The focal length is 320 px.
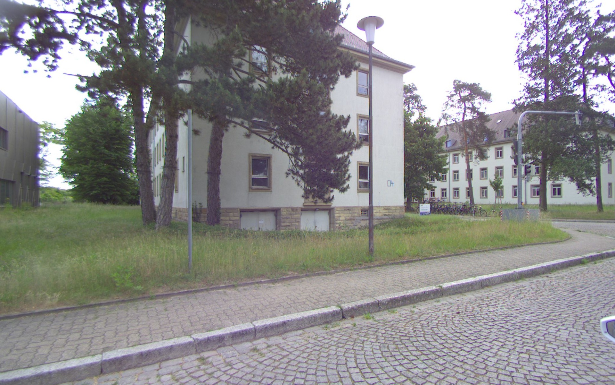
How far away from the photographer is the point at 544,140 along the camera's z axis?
28.0 m

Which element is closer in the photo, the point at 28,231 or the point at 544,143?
the point at 28,231

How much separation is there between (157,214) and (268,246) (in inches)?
274

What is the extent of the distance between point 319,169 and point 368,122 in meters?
6.35

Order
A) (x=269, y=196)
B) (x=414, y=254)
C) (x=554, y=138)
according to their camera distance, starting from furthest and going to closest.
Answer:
(x=554, y=138)
(x=269, y=196)
(x=414, y=254)

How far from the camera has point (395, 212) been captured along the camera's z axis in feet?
83.8

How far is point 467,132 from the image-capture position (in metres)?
51.4

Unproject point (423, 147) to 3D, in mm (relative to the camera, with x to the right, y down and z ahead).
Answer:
(13326, -5268, 36887)

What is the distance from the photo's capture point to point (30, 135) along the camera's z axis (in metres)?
33.9

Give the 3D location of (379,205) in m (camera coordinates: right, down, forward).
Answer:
(5.44, 0.81, 24.69)

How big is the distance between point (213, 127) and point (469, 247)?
11.2 m

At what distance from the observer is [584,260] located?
27.3 feet

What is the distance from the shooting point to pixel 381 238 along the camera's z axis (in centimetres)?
950

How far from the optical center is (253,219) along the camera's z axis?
1984 centimetres

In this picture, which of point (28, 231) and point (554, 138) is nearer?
point (28, 231)

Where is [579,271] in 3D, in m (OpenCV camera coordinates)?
(5.92, 1.62, 6.92)

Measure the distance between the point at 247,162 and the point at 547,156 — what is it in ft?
90.4

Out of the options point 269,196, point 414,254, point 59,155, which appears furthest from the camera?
point 59,155

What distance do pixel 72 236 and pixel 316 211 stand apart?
14449 millimetres

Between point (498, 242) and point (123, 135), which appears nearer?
point (498, 242)

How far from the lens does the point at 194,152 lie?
17.7 metres

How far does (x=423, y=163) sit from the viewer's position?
121 feet

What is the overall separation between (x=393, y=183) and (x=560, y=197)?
41.2 m
